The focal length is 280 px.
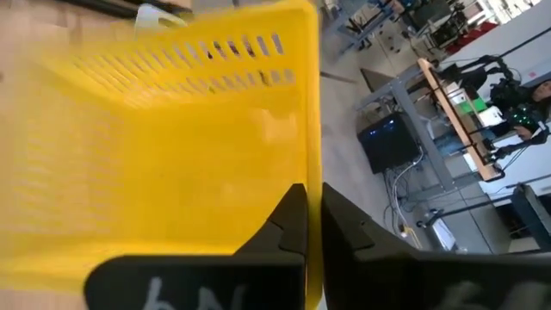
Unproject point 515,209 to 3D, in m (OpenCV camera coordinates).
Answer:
(1.873, 0.429, 2.163)

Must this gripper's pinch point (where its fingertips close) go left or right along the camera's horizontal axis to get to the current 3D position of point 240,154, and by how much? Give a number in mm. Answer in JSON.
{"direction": "left", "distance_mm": 36}

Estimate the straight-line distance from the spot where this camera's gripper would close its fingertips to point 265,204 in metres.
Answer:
0.080

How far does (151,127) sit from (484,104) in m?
2.580

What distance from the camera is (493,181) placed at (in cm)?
215.1

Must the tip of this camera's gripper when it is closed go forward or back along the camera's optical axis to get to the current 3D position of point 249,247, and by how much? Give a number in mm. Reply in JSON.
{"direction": "back", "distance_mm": 47}

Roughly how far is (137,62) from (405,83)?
9.095 ft

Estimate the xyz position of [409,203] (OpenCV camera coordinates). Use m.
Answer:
(1.151, 0.420, 2.400)

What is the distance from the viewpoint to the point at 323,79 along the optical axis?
8.266 feet

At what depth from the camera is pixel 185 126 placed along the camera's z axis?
220mm

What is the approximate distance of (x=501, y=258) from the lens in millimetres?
36

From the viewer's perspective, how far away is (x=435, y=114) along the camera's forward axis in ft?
8.928

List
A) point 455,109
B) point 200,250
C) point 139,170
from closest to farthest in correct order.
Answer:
point 200,250
point 139,170
point 455,109

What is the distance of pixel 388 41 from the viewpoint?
13.272 ft

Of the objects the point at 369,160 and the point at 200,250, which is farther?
the point at 369,160

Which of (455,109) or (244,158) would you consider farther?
(455,109)

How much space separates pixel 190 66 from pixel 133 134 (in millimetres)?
82

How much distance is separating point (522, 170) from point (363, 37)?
2115mm

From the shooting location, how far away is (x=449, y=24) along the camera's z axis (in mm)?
4170

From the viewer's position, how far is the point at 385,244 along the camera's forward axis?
6.3 cm

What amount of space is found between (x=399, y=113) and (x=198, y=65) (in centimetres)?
232.5

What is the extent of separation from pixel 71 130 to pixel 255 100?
0.139m

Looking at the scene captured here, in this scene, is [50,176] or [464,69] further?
[464,69]

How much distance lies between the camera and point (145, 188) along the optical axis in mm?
213

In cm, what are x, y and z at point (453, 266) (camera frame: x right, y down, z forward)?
(2.2, 1.4, 3.5)

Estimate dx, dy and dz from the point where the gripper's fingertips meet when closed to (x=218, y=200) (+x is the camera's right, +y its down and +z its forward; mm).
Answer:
(-51, 13, 86)

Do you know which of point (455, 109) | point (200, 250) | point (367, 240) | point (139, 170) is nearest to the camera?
point (367, 240)
